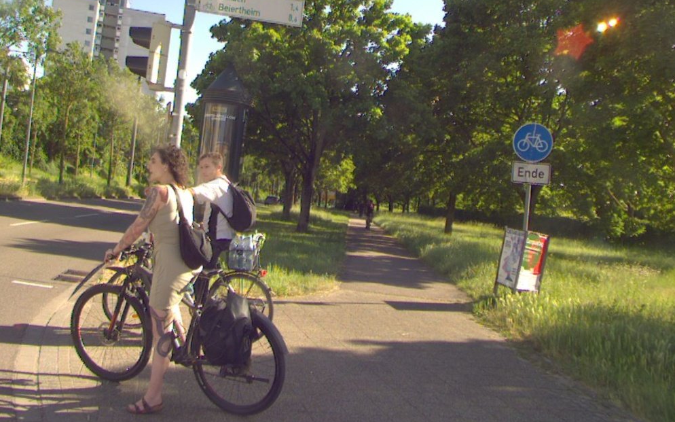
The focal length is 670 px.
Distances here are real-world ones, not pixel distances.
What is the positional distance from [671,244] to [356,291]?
42491 millimetres

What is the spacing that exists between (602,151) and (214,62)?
13878mm

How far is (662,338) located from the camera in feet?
25.7

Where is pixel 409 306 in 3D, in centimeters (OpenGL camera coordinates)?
(104, -135, -1000)

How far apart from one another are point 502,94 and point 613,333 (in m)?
18.8

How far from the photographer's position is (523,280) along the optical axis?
34.6ft

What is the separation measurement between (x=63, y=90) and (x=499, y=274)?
27.8 meters

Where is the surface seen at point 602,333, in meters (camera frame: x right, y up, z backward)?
(3.03, -1.35, -8.04)

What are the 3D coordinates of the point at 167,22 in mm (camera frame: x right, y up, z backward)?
(-1581, 1679, -6067)

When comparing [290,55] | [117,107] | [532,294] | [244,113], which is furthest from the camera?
[117,107]

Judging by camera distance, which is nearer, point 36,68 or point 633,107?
point 633,107

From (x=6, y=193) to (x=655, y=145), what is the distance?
21.9m

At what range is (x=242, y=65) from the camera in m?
21.1

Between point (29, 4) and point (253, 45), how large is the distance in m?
9.95

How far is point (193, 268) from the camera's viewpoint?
4.43 metres

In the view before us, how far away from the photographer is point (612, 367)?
718cm

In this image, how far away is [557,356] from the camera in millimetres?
7721

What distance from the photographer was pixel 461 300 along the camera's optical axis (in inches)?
435

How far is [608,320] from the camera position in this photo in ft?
31.2

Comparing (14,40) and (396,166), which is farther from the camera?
(396,166)

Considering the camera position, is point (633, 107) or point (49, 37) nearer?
point (633, 107)

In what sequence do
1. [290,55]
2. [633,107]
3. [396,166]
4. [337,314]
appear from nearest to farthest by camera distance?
[337,314]
[633,107]
[290,55]
[396,166]

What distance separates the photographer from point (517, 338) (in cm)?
854
